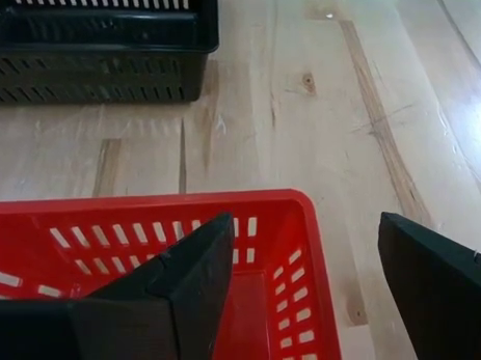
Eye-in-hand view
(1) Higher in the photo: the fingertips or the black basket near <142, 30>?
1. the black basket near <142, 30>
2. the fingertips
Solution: 1
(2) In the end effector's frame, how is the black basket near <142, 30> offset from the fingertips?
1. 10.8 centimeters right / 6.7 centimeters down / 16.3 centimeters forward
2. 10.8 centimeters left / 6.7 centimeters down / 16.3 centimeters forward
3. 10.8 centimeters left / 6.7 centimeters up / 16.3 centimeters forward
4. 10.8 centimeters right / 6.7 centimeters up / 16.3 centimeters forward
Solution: 3
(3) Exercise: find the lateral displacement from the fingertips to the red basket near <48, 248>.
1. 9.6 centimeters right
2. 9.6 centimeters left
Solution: 2
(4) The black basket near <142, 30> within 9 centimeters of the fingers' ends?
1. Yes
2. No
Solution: 2
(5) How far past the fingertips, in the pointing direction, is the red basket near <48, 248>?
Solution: 1.0 centimeters.
